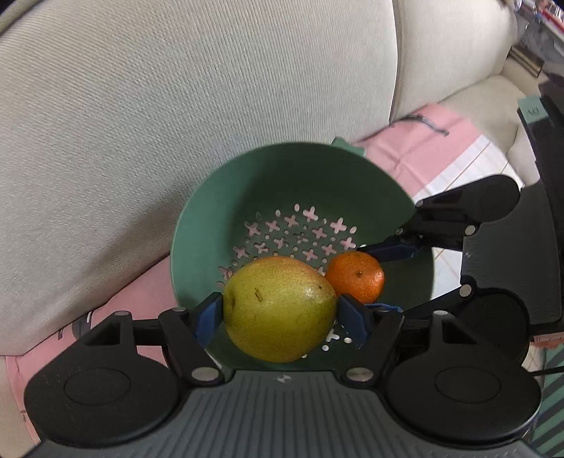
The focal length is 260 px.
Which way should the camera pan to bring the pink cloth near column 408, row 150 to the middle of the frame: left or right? right
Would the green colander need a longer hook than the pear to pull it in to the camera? yes
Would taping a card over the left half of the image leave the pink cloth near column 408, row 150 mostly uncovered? yes
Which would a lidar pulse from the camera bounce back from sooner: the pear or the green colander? the pear
